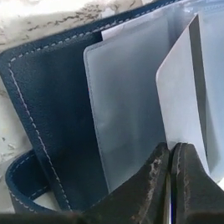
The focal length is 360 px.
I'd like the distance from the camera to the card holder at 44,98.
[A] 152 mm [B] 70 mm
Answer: A
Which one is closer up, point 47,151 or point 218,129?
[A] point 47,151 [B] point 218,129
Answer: A
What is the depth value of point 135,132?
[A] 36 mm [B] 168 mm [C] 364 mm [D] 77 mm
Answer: B
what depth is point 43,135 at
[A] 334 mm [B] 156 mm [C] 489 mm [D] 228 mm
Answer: B
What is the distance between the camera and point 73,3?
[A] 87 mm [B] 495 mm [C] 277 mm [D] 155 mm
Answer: D
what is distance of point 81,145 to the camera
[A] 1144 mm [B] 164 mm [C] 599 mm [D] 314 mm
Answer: B
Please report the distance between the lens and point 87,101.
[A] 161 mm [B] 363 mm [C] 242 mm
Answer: A
